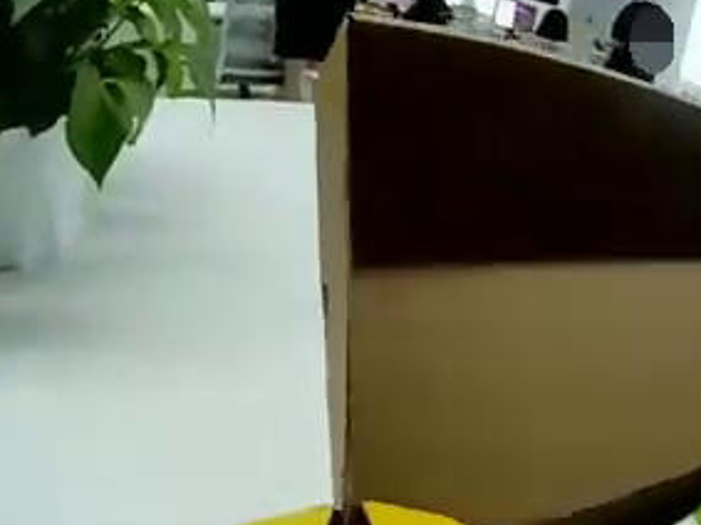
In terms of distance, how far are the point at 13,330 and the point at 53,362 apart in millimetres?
52

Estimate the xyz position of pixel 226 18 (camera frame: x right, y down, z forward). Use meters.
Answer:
(-0.697, -1.377, 2.671)

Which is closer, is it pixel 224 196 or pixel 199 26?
pixel 199 26

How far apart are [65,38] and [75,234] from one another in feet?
0.639

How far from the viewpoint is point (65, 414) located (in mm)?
269

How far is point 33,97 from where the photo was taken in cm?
29.4

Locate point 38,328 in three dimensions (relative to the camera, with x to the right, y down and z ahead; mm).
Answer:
(-224, 46, 327)

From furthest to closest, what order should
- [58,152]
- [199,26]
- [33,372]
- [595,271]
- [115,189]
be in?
[115,189] → [199,26] → [58,152] → [33,372] → [595,271]

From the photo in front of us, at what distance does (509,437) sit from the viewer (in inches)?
6.55

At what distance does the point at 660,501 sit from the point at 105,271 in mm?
414

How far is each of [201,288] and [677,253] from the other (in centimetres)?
33.1

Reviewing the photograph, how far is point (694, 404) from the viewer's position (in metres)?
0.197

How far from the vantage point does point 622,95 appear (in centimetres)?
16.9

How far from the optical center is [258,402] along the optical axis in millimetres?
308

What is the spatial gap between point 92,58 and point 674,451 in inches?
16.63

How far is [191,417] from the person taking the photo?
288 mm

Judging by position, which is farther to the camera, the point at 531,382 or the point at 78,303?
the point at 78,303

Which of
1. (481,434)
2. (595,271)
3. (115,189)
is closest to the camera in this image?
(481,434)

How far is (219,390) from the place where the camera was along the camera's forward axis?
12.29 inches

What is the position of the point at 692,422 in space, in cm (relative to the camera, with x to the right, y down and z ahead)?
(15.6, 7.2, 19.4)

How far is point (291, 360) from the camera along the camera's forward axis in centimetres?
34.5

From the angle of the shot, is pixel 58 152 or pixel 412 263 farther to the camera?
pixel 58 152

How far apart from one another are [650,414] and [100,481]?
0.267 meters
